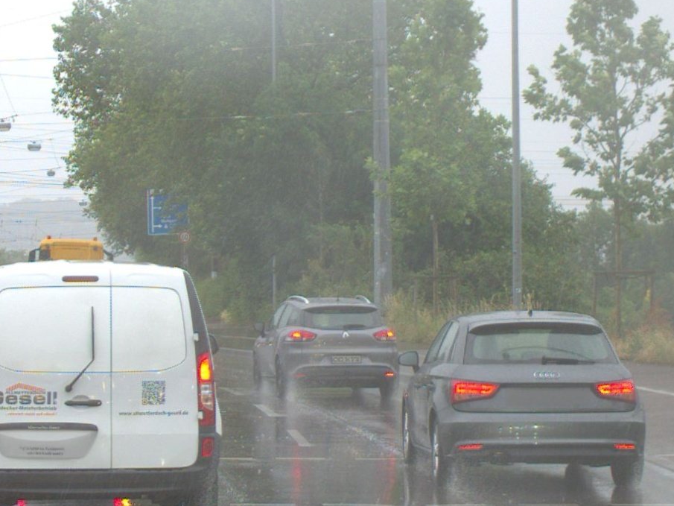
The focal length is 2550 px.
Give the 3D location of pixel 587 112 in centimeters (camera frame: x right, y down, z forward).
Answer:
(478, -266, 4908)

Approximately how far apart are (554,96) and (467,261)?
19510 millimetres

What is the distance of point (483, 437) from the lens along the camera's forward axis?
19.9m

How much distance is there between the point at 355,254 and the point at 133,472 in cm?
6010

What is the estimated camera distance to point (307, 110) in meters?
75.1

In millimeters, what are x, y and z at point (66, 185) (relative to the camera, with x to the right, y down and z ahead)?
(-1701, -419, 16005)

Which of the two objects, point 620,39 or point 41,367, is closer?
point 41,367

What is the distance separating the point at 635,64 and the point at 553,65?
1.62 m

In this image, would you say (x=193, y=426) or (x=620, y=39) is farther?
(x=620, y=39)

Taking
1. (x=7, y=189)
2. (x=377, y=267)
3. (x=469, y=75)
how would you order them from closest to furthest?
(x=7, y=189) → (x=469, y=75) → (x=377, y=267)

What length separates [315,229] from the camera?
77.3 meters

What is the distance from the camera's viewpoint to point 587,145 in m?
49.9

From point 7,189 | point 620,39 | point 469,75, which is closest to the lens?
point 7,189

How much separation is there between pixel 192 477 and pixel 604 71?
3343cm

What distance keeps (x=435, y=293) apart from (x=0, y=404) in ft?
174

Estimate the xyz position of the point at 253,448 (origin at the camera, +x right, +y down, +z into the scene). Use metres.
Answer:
(-0.52, 1.22, 16.02)

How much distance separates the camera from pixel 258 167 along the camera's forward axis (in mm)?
77142

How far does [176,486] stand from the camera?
1598 cm

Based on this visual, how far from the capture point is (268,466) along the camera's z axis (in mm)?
16179

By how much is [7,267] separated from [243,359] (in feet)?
5.30

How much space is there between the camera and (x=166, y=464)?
16024 mm

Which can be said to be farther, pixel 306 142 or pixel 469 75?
pixel 306 142

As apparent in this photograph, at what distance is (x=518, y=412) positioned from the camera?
1982cm
